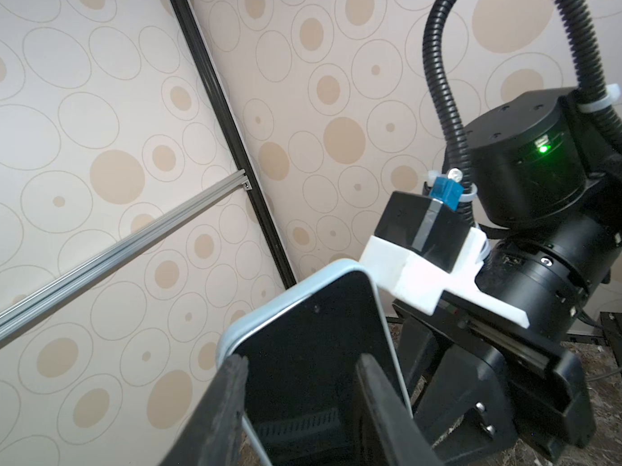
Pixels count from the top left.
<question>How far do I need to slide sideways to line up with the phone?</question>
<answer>right: 0.3cm</answer>
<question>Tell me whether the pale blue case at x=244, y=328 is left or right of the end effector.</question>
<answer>left</answer>
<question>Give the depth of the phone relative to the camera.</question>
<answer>12.5cm</answer>
